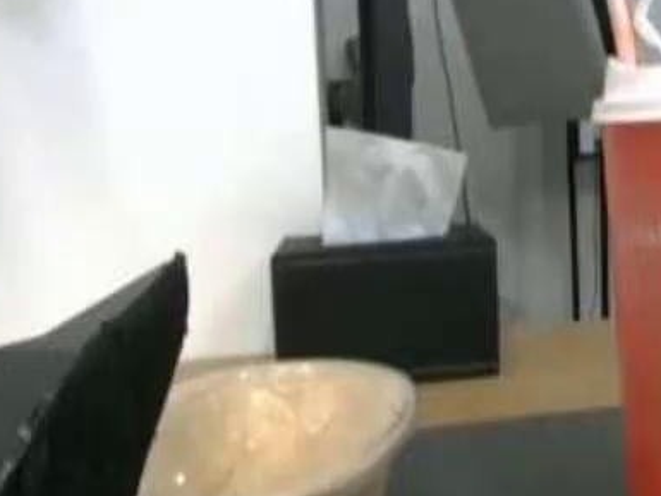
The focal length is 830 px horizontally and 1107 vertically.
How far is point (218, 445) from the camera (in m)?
0.476
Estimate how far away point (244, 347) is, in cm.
87.1
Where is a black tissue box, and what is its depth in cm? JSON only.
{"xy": [411, 309], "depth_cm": 71.9}
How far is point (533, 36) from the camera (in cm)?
187.5
